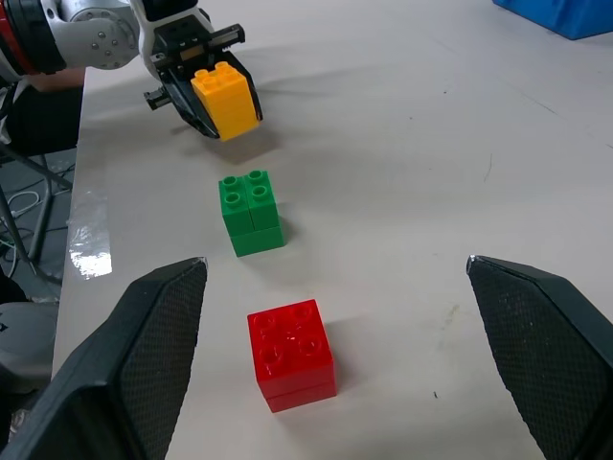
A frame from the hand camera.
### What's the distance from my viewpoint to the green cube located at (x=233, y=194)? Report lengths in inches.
8.3in.

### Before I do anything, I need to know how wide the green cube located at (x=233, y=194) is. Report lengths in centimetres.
1.4cm.

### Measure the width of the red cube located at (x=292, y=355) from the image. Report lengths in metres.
0.030m.

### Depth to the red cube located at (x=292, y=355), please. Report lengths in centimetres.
14.5cm.

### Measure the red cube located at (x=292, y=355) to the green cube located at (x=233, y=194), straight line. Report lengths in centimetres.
10.0cm.

